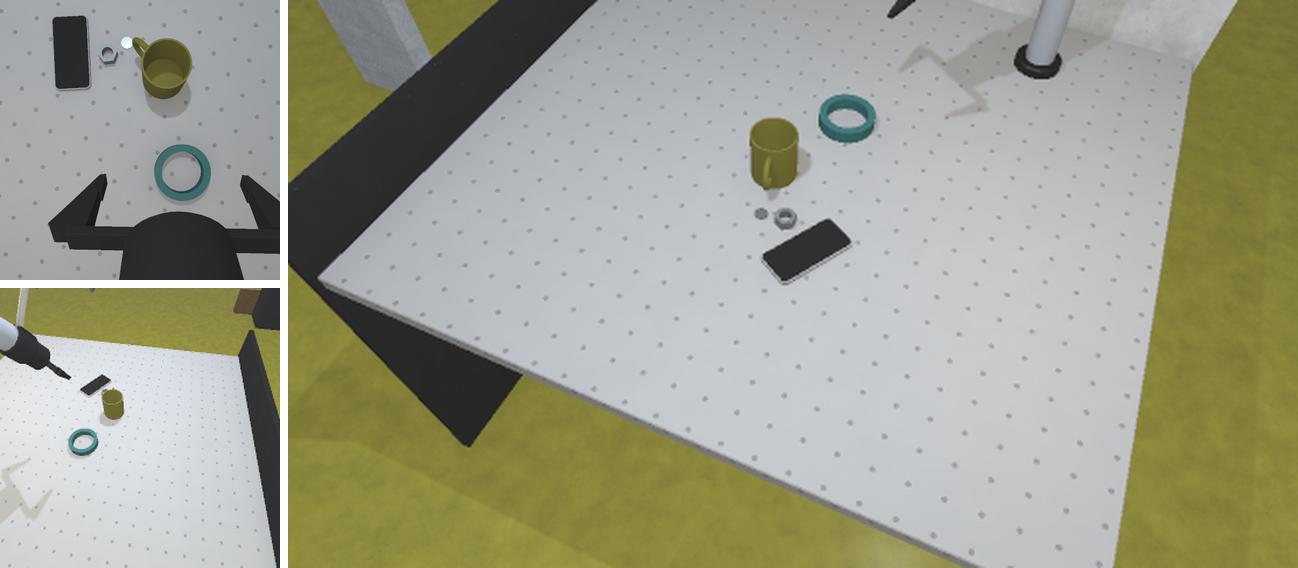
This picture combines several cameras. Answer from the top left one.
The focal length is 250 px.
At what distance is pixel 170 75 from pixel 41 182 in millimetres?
318

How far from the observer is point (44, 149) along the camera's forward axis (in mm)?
479

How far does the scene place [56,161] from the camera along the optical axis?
0.478m

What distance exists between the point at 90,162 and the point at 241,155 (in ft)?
0.952

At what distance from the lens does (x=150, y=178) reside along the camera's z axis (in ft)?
1.547

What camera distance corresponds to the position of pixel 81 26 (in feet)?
1.554

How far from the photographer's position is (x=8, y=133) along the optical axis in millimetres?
482

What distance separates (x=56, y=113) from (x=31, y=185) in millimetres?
144

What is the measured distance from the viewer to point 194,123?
47.1 centimetres

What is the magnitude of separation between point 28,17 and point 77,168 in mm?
306

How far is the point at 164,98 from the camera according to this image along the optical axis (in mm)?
471

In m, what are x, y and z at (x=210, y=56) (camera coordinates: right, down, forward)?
(0.136, -0.161, 0.473)

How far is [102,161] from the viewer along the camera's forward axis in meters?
0.475

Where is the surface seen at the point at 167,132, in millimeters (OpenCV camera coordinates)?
(53, -15, 472)

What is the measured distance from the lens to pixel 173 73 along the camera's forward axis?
47.0cm

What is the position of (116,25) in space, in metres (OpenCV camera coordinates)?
(-0.044, -0.221, 0.480)

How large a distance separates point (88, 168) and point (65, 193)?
64mm
